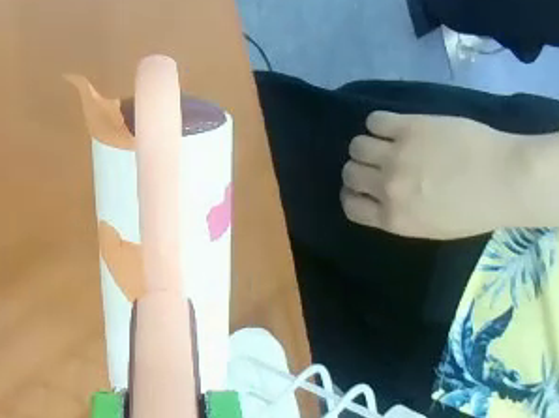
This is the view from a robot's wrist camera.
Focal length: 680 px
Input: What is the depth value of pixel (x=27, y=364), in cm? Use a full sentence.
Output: Seen from the camera, pixel (x=27, y=364) lies at a depth of 31.1 cm.
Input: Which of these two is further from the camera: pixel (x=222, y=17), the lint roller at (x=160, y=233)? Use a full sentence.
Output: Looking at pixel (x=222, y=17) and the lint roller at (x=160, y=233), the one further back is pixel (x=222, y=17).
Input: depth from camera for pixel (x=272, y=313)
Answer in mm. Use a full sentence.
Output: In this image, the depth of pixel (x=272, y=313) is roughly 439 mm.
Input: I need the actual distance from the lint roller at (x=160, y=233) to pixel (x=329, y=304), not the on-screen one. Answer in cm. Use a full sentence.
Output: In the real scene, the lint roller at (x=160, y=233) and pixel (x=329, y=304) are separated by 49.2 cm, point to point.
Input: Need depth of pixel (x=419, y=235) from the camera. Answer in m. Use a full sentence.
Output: Pixel (x=419, y=235) has a depth from the camera of 0.506 m.
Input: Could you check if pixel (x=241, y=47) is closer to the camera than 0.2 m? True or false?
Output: False.
